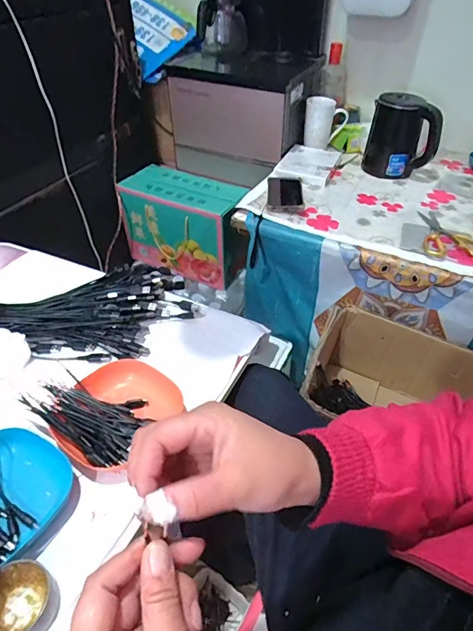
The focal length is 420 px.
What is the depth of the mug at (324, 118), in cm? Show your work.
Edge pixels: (325, 96), (325, 149)
Actual size ≈ 14.1 cm
Size in the image = 149 - 96 = 53 px
Depth = focal length × actual size / size in the image = 420 × 14.1 / 53 = 111.7 cm
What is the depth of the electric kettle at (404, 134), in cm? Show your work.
Edge pixels: (401, 92), (401, 179)
Actual size ≈ 21.2 cm
Size in the image = 179 - 92 = 87 px
Depth = focal length × actual size / size in the image = 420 × 21.2 / 87 = 102.3 cm
